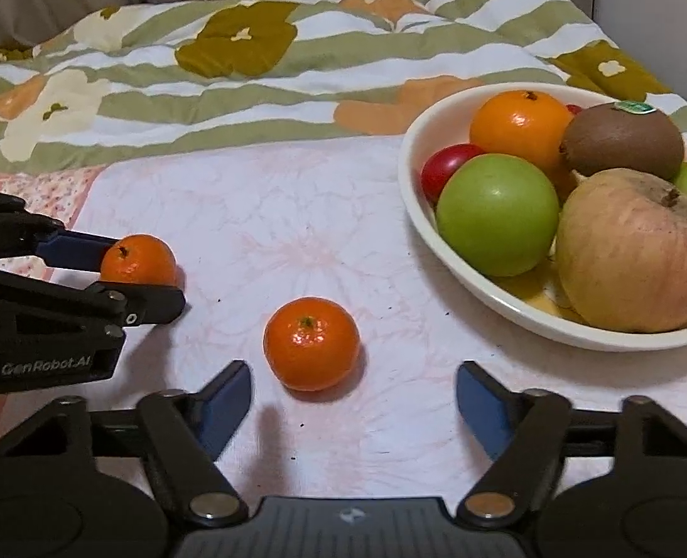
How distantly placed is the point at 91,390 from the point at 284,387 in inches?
3.66

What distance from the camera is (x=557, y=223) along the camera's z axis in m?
0.179

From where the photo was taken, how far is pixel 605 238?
15.0 cm

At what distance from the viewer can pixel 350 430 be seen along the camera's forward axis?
6.91 inches

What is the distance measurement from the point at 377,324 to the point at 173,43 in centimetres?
92.4

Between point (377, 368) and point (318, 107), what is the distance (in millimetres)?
539

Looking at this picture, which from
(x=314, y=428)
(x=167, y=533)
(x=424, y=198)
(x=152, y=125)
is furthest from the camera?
(x=152, y=125)

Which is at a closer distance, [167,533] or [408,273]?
[167,533]

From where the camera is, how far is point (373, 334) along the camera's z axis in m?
0.202

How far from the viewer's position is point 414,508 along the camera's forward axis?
0.059 meters

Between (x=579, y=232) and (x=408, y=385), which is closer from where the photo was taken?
(x=579, y=232)

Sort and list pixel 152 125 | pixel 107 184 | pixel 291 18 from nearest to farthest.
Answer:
pixel 107 184, pixel 152 125, pixel 291 18

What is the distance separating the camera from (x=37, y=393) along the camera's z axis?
0.623 feet

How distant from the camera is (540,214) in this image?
176 millimetres

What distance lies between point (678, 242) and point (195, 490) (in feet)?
0.540

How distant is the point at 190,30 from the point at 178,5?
0.123m

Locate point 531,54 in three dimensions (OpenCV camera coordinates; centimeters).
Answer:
(31.5, -37.2, 67.3)

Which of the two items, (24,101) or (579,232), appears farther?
(24,101)

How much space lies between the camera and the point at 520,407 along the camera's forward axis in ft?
0.313

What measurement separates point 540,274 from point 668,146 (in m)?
0.089

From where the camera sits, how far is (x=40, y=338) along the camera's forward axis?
121mm

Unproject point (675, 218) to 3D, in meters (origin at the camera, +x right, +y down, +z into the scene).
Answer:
(0.122, -0.021, 0.140)

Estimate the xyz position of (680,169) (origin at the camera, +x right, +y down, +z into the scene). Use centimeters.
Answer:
(16.6, -5.2, 18.3)
